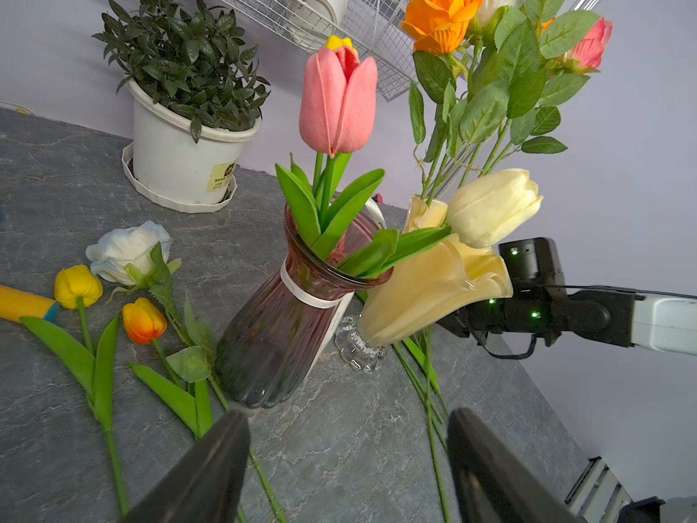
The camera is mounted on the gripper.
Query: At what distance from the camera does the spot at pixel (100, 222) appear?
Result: Around 36.6 centimetres.
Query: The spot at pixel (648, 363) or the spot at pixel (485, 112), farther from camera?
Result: It would be the spot at pixel (648, 363).
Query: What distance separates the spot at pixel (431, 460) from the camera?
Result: Around 40.2 centimetres.
